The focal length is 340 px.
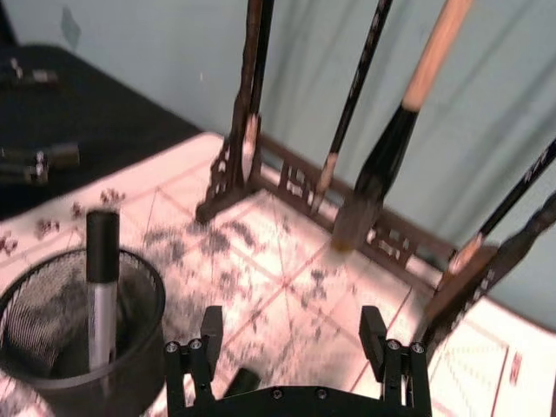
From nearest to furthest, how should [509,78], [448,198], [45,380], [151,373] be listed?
[45,380] < [151,373] < [509,78] < [448,198]

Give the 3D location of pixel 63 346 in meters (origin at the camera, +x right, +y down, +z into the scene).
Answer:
(-0.165, 0.107, 0.263)

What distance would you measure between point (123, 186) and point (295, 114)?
0.732 feet

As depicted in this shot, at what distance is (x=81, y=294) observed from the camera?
0.25 meters

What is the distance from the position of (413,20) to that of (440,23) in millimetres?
135

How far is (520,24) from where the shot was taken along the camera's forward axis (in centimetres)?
25.9

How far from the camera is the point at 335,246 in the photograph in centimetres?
29.6

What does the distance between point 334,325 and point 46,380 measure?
22.2 cm

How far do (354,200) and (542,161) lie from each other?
115mm

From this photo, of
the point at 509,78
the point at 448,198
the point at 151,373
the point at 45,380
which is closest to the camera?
the point at 45,380

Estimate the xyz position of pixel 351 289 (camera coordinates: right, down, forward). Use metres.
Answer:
(0.076, 0.082, 0.344)

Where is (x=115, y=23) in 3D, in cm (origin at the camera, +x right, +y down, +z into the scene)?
(-25.5, -29.6, 54.0)

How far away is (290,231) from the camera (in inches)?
15.33

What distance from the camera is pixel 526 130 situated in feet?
0.94

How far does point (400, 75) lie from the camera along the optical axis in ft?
1.07

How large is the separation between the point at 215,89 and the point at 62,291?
33.6 cm

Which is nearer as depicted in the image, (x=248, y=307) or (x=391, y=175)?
(x=391, y=175)

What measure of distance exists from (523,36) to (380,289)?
249 mm

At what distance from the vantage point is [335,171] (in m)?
0.42

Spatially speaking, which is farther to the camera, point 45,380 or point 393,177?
point 393,177

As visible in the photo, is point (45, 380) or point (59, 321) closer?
point (45, 380)

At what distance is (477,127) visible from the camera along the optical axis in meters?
0.31

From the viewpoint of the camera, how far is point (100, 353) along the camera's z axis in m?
0.21
